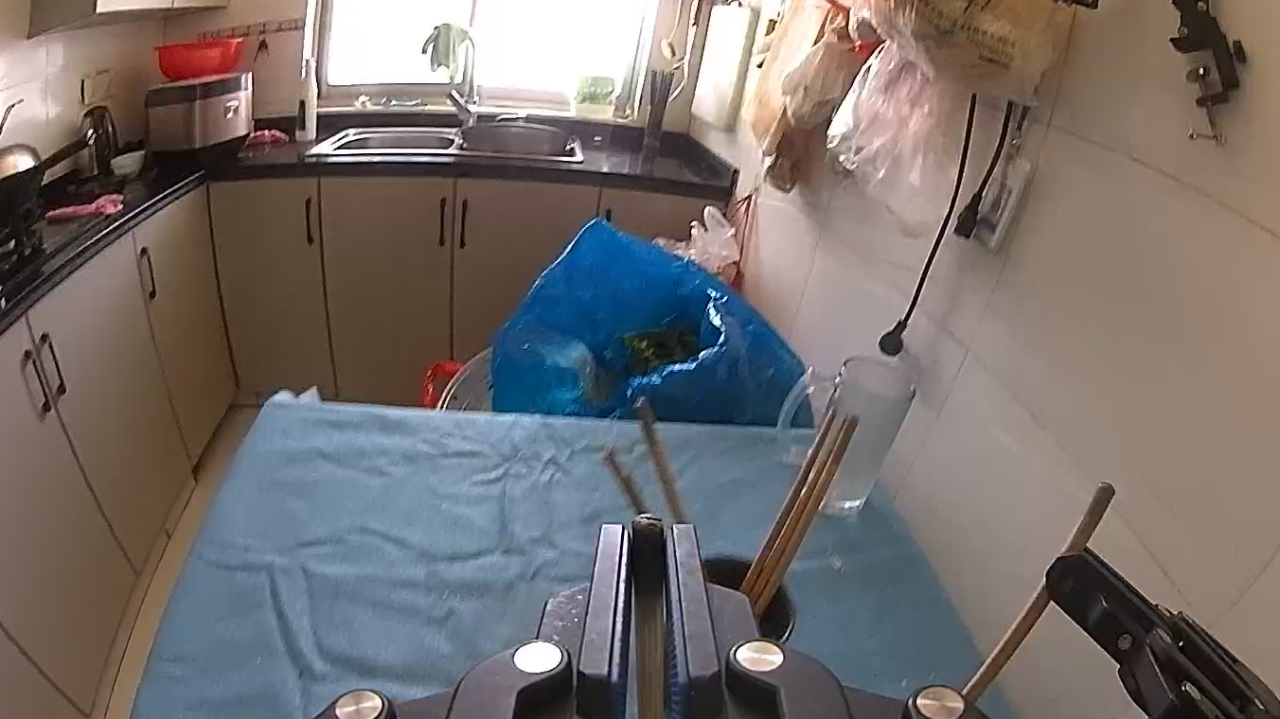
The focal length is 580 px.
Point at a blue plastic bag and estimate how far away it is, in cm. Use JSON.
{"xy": [561, 355], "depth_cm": 83.5}
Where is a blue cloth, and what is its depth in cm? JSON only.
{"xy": [367, 547], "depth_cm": 43.6}
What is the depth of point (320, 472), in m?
0.49
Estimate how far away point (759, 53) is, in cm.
126.1
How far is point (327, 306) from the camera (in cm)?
142.6
